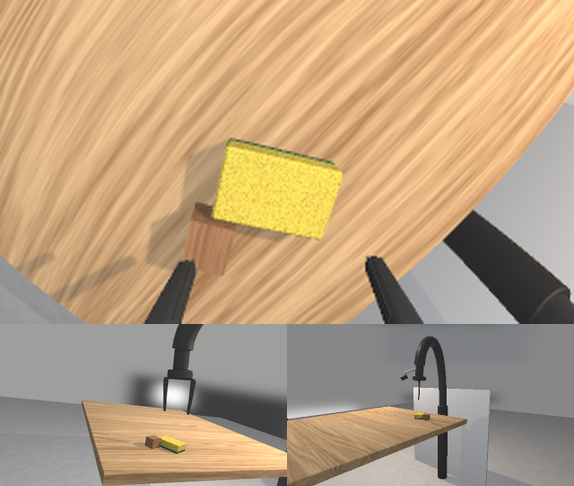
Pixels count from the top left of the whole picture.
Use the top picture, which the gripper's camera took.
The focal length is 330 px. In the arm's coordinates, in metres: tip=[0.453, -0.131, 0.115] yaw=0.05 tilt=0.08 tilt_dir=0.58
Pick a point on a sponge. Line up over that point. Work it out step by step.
Sponge: at (275, 189)
Spot straight below the gripper: (269, 187)
Error right in the picture ≈ 0.005 m
Error up in the picture ≈ -0.001 m
Picture right, in the arm's axes = (cos(yaw), sin(yaw)) = (cos(0.05), sin(0.05)) = (0.999, 0.050)
Picture up, in the arm's axes = (-sin(yaw), cos(yaw)) = (-0.050, 0.999)
Move = error right × picture right + error up × picture up = 0.005 × (0.999, 0.050) + (-0.001) × (-0.050, 0.999) = (0.005, -0.001) m
Target = tip + move = (0.453, -0.131) + (0.005, -0.001) = (0.458, -0.132) m
Distance to move = √(0.005² + (-0.001)²) = 0.005 m
Already lined up (within 0.02 m)? 0.005 < 0.02, so yes
